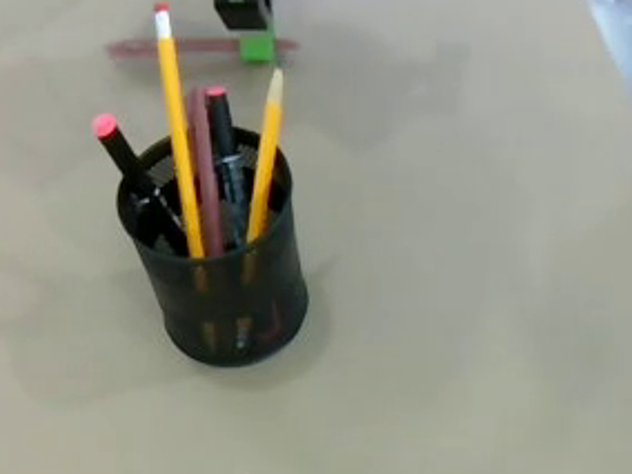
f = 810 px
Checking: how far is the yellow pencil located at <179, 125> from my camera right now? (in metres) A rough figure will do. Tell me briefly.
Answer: From the lens, the yellow pencil located at <179, 125> is about 0.38 metres away.
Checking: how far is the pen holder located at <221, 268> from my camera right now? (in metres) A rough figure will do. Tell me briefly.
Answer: From the lens, the pen holder located at <221, 268> is about 0.37 metres away.
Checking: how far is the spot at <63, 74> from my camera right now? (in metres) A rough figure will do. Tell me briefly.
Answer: From the lens, the spot at <63, 74> is about 0.59 metres away.
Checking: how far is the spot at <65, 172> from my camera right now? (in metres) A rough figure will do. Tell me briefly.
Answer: From the lens, the spot at <65, 172> is about 0.53 metres away.
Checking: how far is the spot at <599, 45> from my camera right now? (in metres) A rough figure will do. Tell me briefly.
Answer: From the lens, the spot at <599, 45> is about 0.58 metres away.
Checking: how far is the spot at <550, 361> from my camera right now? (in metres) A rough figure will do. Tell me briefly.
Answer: From the lens, the spot at <550, 361> is about 0.42 metres away.
